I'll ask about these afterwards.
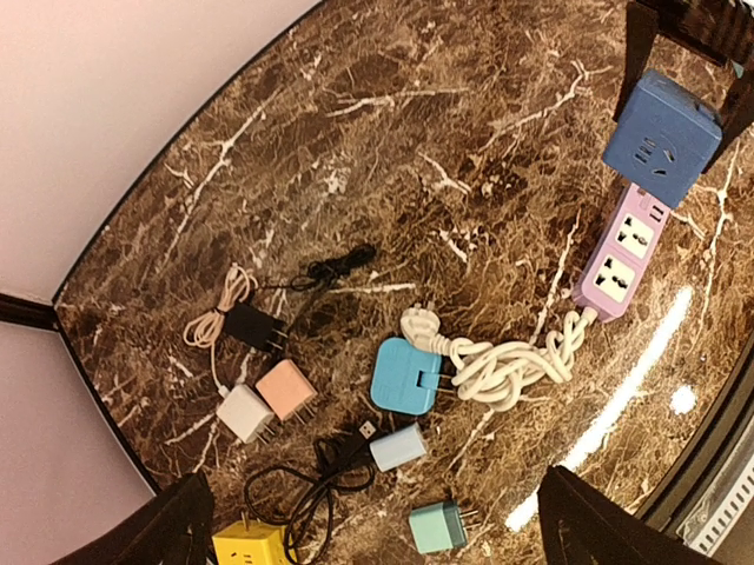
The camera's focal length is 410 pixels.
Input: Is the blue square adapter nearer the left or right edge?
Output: right
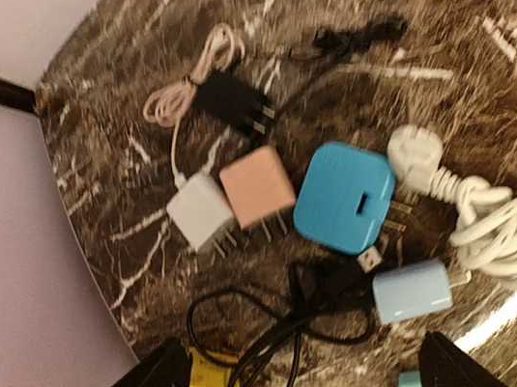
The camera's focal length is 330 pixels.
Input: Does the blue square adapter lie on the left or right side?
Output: right
